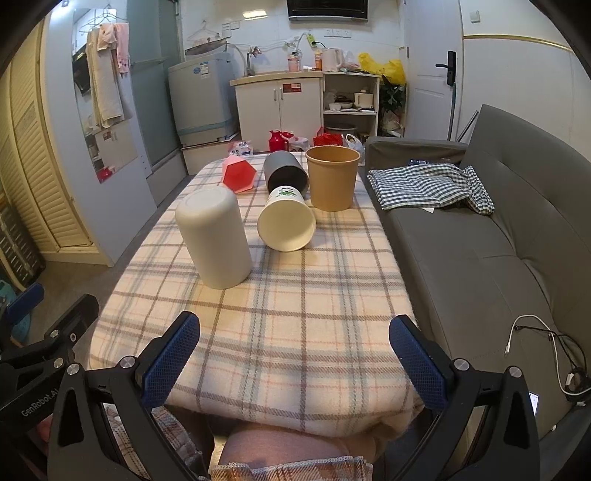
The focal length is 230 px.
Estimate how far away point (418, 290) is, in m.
0.52
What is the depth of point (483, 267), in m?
0.50
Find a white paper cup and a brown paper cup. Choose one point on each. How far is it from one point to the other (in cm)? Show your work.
White paper cup: pixel (286, 226), depth ≈ 28.5 cm
Brown paper cup: pixel (331, 164), depth ≈ 30.4 cm
Offset in the image plane ≈ 11.0 cm
Depth offset = 30.4 - 28.5 = 1.9 cm
Total distance = sqrt(offset in the image plane^2 + depth offset^2) = sqrt(11.0^2 + 1.9^2) = 11.2 cm
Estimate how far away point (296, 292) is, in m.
0.25
